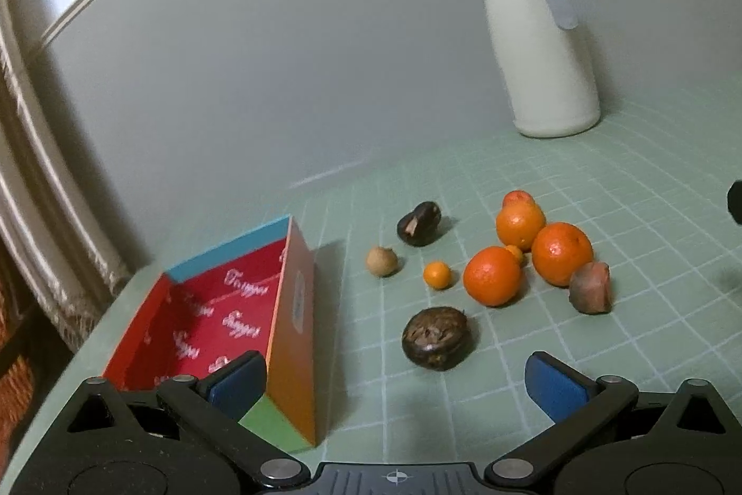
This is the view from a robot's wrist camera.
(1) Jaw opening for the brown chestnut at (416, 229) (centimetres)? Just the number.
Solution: 4.3
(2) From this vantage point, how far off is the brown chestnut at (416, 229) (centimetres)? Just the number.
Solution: 35.2
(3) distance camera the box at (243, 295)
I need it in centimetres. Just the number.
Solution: 39.5
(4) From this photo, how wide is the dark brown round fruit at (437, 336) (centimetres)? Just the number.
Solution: 4.2
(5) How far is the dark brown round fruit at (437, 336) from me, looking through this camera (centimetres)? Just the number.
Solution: 22.5
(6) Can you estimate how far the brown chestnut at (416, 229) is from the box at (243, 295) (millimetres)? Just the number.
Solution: 196
